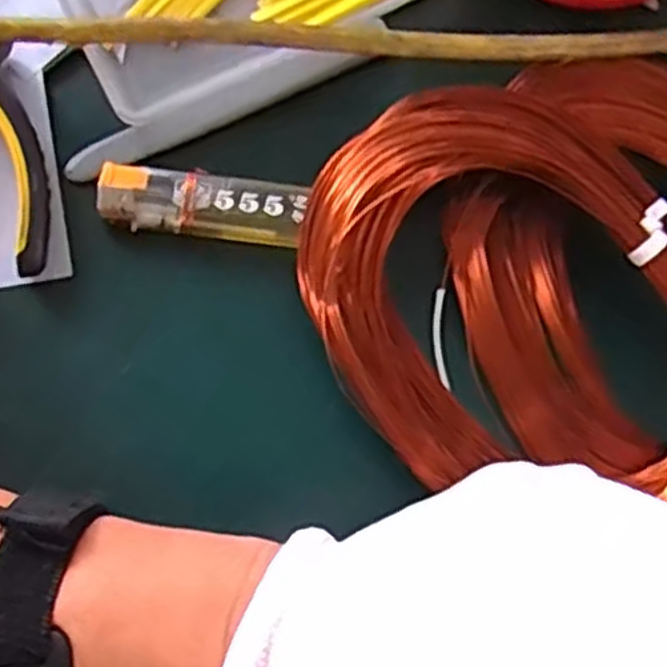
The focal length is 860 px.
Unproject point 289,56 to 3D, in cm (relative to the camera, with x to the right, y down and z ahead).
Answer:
(-1.8, -10.3, 32.7)

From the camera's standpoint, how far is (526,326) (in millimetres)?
331

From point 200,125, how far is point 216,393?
10.5 cm

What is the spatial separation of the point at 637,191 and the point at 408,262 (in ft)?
0.27

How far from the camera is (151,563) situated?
0.23 m

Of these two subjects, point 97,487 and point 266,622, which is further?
point 97,487

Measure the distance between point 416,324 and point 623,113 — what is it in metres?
0.11

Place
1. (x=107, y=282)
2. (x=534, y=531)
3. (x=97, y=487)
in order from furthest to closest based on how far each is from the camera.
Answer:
(x=107, y=282) → (x=97, y=487) → (x=534, y=531)

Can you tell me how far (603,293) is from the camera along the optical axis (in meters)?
0.40

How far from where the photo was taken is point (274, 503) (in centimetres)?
28.6

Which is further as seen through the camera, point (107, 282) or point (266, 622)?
point (107, 282)

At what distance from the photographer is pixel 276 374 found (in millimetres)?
306

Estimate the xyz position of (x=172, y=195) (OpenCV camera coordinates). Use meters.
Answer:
(-0.059, -0.050, 0.311)

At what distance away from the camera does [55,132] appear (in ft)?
1.04

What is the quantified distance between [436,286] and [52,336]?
14.1cm

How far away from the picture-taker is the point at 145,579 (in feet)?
0.74

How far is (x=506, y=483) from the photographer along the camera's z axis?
221 mm

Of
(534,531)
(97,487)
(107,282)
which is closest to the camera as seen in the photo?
(534,531)

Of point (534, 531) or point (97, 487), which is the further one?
point (97, 487)

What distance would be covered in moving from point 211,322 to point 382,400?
0.07 metres

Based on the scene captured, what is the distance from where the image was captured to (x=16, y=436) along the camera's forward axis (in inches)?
11.29

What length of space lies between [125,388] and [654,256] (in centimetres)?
18.3

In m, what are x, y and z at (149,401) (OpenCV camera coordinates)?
(-0.065, 0.024, 0.297)
